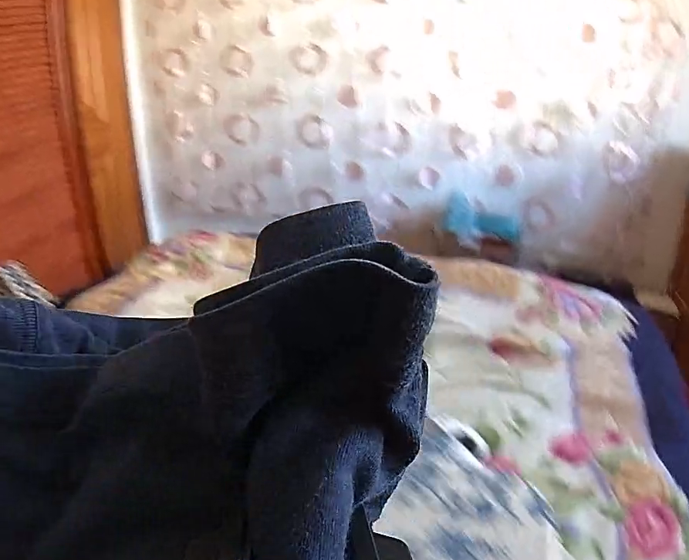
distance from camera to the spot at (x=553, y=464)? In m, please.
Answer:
I'd say 0.693 meters.
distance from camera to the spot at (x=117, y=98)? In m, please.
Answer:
I'd say 1.955 meters.
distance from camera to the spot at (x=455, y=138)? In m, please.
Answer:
I'd say 1.820 meters.
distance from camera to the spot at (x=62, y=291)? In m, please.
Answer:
I'd say 1.180 meters.
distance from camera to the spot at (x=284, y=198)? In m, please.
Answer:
I'd say 2.113 meters.
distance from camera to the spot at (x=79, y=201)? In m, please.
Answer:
I'd say 1.214 meters.
